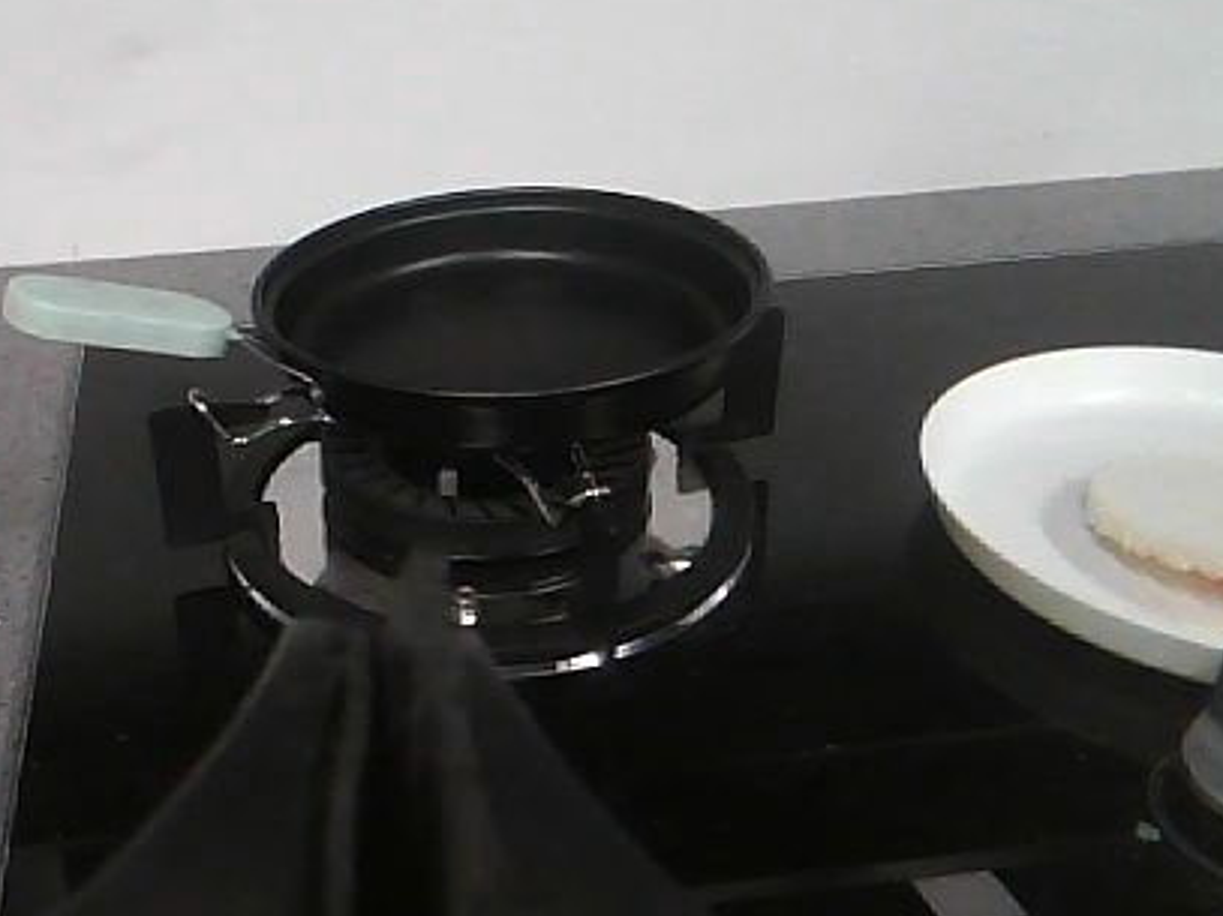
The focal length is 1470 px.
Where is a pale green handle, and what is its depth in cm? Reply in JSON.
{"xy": [49, 307], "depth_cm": 40.0}
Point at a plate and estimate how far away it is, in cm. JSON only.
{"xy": [1017, 436], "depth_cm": 52.4}
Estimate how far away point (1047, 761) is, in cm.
39.6
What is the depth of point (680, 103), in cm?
74.0
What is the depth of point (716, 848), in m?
0.373
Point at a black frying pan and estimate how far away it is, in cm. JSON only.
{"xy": [491, 316], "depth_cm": 51.8}
